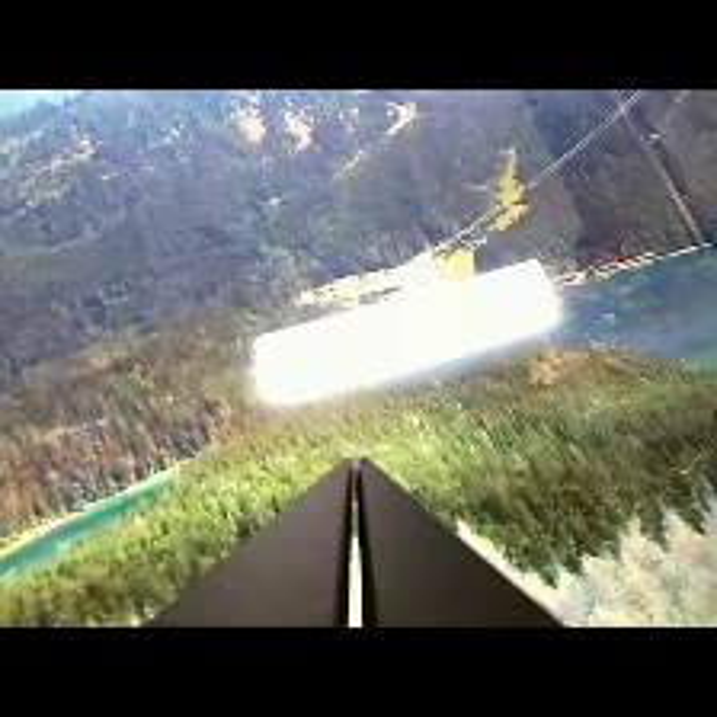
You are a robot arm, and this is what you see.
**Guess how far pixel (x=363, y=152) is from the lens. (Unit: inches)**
19.3 inches

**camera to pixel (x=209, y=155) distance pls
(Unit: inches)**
19.0 inches

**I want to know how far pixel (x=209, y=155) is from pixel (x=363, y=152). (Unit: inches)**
3.8 inches

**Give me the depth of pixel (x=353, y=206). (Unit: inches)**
19.0 inches

